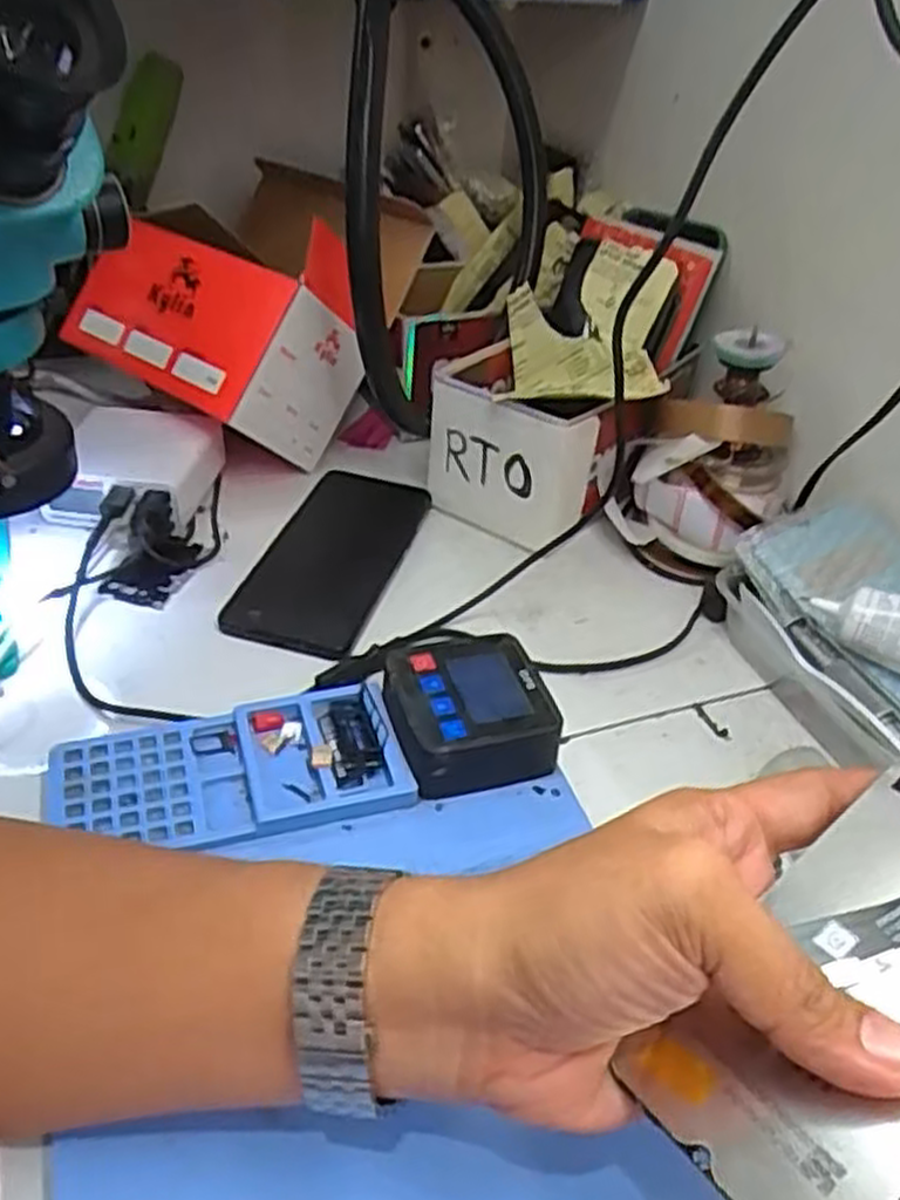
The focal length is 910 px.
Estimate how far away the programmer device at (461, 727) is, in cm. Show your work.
Edges: (388, 716), (562, 716)
Real size: about 8.1 cm
Apparent size = 562 - 388 = 174 px
Distance = focal length * real size / apparent size = 910 * 8.1 / 174 = 42.4 cm
